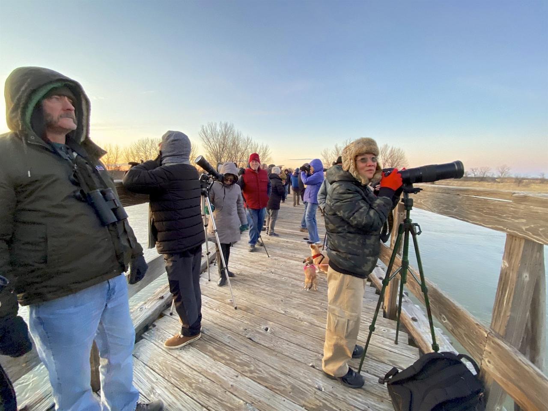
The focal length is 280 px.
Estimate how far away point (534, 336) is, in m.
1.29
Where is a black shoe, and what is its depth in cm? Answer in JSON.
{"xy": [349, 379], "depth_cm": 171.2}
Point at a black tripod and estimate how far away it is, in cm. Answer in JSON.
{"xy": [404, 271], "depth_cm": 169.4}
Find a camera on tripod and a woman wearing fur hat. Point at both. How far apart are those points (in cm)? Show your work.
Camera on tripod: pixel (430, 172), depth ≈ 152.6 cm
Woman wearing fur hat: pixel (352, 250), depth ≈ 163.5 cm
Offset across the image ≈ 58.2 cm
Depth offset = 163.5 − 152.6 = 10.9 cm
Straight-line distance = √(offset across the image² + depth offset²) = √(58.2² + 10.9²) = 59.2 cm
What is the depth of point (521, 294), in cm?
128.1
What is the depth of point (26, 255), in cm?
107.2
